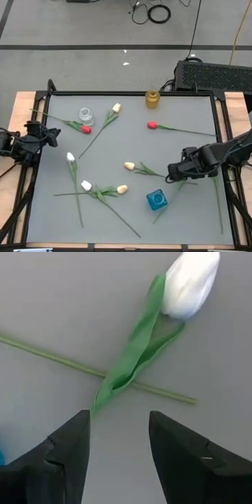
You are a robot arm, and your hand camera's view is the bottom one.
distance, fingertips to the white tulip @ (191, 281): 9.2 centimetres
